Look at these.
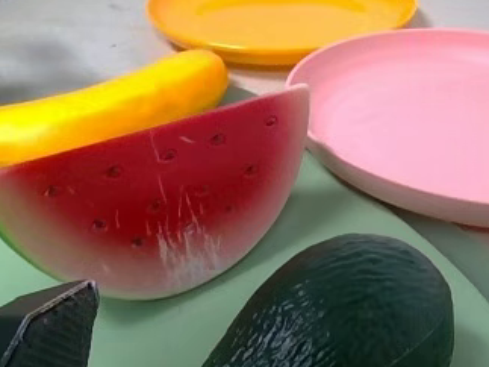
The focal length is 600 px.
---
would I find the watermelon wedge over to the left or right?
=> Left
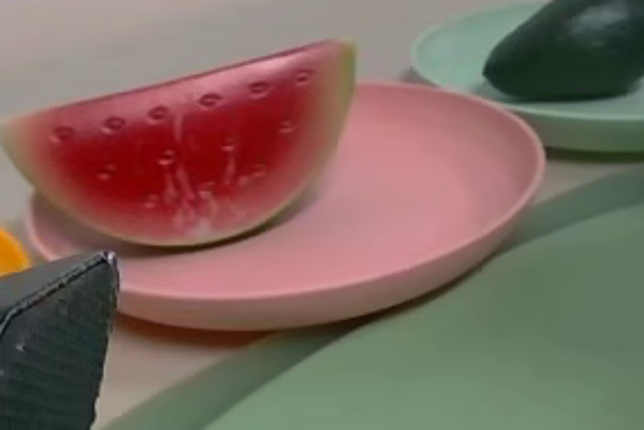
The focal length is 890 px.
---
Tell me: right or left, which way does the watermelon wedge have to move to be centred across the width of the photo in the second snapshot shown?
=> Right
